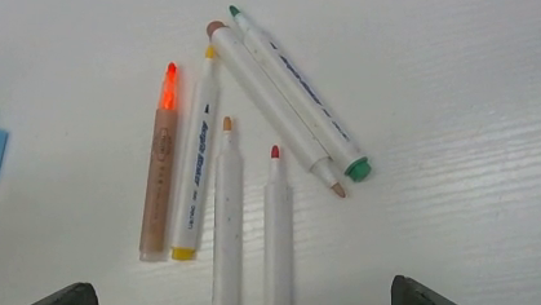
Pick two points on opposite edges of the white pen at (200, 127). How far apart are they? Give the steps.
Actual span ~ 10.9 cm
Endpoints: (182, 258), (212, 51)
Span in pixels = sqrt((212 - 182)**2 + (258 - 51)**2) = 209 px
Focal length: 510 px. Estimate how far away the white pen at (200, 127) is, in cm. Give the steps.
Depth = focal length * actual span / span in pixels = 510 * 10.9 / 209 = 26.6 cm
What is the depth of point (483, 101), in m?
0.232
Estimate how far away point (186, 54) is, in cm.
27.4
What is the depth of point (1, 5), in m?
0.310
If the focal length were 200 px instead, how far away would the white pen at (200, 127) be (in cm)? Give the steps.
Depth = focal length * actual span / span in pixels = 200 * 10.9 / 209 = 10.4 cm
